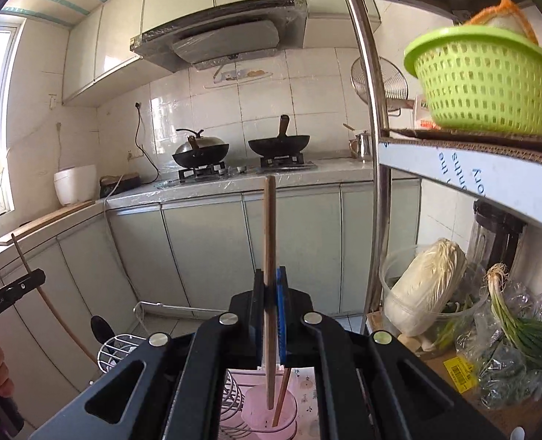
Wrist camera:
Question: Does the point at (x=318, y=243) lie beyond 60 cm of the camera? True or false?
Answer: True.

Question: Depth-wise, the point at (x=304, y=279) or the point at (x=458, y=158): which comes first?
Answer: The point at (x=458, y=158) is nearer.

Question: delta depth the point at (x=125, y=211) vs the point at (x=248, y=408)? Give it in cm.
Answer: Around 80.6 cm, I think.

